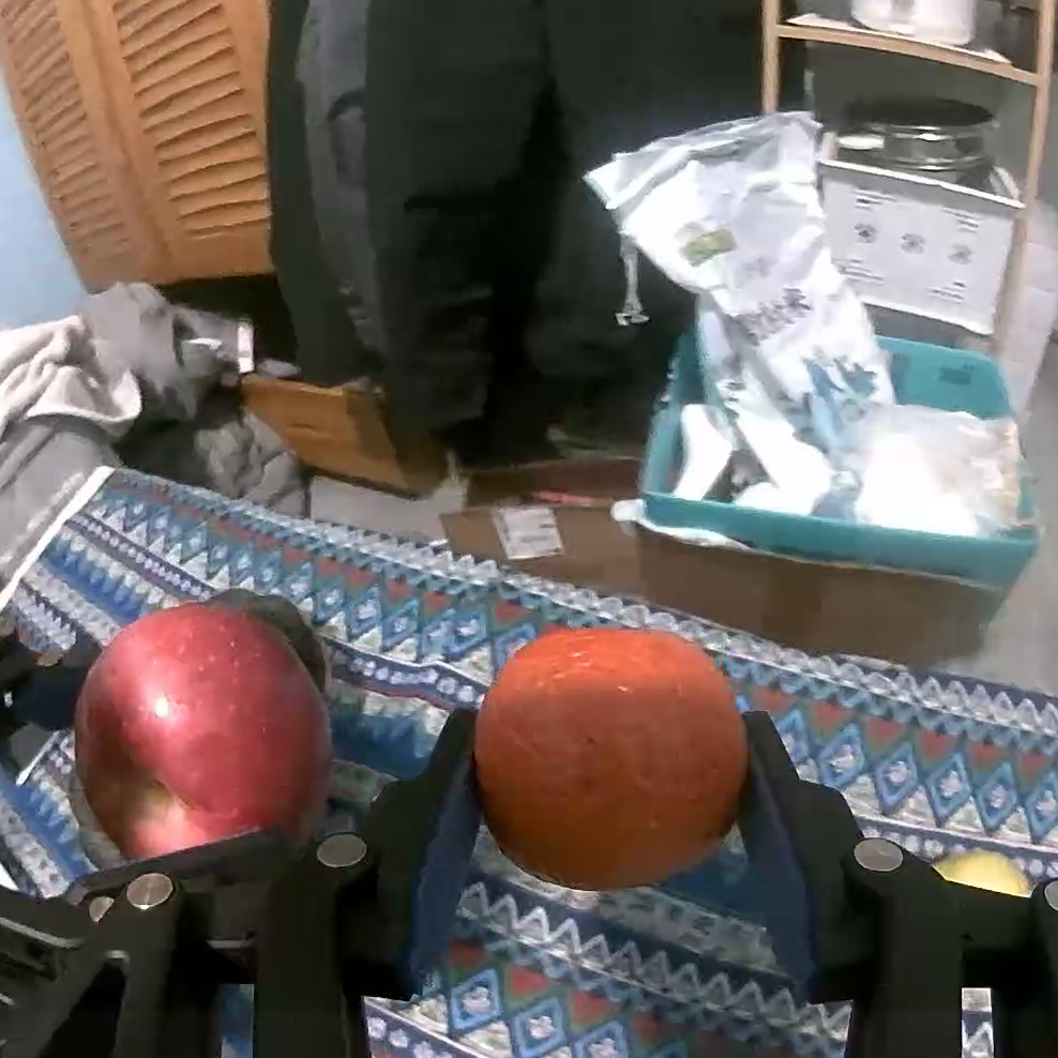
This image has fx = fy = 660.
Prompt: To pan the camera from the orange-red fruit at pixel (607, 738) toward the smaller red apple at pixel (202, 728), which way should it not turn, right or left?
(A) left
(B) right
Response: B

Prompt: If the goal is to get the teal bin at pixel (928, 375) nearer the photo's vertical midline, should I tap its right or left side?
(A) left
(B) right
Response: B

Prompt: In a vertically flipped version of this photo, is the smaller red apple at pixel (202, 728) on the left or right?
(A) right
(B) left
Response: B

